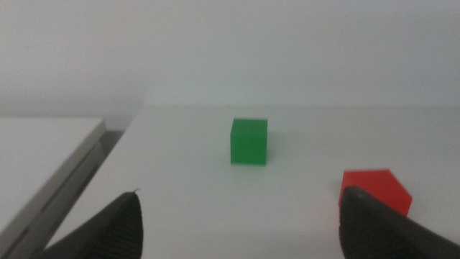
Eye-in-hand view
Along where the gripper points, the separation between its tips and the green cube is 0.323 metres.
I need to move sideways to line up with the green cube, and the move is 0.022 metres to the right.
